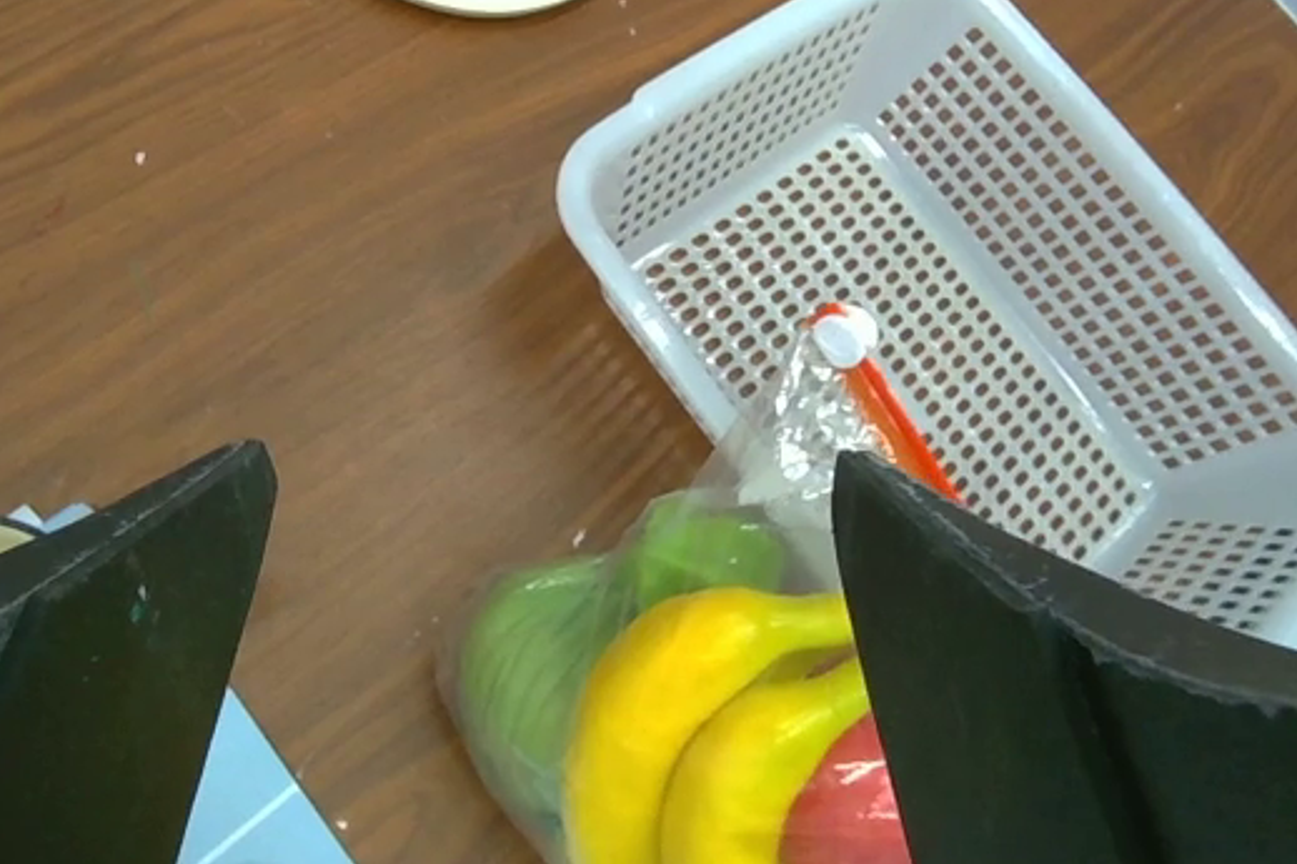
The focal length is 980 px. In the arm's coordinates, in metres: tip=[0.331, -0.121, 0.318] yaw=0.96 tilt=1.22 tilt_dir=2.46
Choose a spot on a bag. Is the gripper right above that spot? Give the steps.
Bag: at (654, 697)
Where the gripper would land: (433, 612)
Gap right in the picture ~ 0.057 m
Gap up in the picture ~ -0.034 m
Picture right, in the arm's axes = (cos(yaw), sin(yaw)) = (cos(0.96), sin(0.96)) = (0.574, 0.819)
Picture up, in the arm's axes = (-sin(yaw), cos(yaw)) = (-0.819, 0.574)
Move = gap right * picture right + gap up * picture up = 0.057 * (0.574, 0.819) + (-0.034) * (-0.819, 0.574) = (0.061, 0.027) m
New position = tip + move = (0.331, -0.121) + (0.061, 0.027) = (0.392, -0.094) m
Distance to move = sqrt(0.061**2 + 0.027**2) = 0.067 m
Lined up (within 0.02 m)? 0.067 >= 0.02, so no
